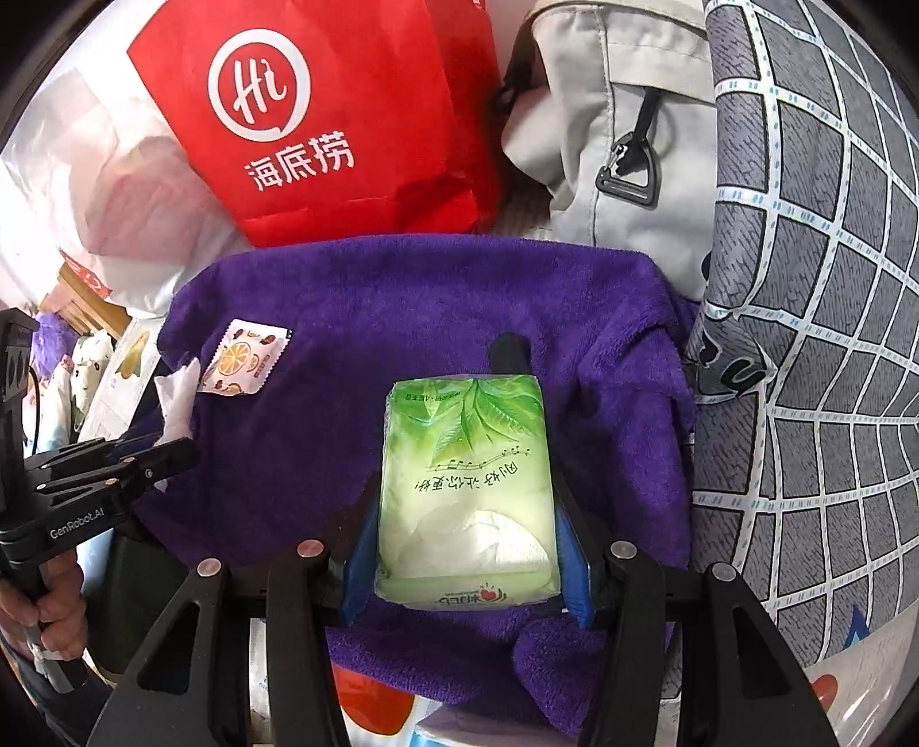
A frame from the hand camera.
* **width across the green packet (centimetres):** 5
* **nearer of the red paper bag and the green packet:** green packet
